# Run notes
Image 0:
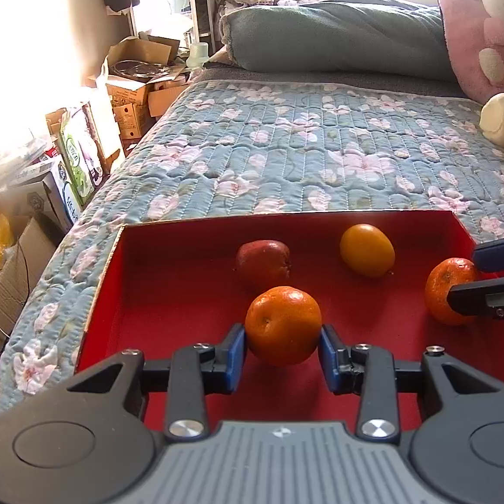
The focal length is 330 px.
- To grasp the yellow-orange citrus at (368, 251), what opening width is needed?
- 3.2 cm
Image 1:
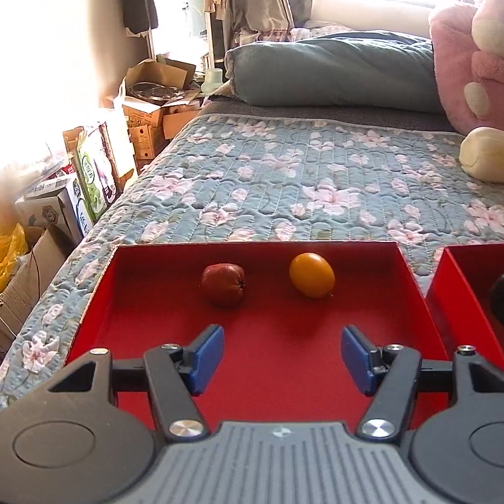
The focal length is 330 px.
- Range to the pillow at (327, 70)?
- 58.9 cm
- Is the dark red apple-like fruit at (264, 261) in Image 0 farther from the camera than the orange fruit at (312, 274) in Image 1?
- No
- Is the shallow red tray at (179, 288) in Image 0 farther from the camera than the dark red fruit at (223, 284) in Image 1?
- No
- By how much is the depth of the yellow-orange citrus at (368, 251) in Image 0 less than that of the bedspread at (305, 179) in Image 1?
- 19.9 cm
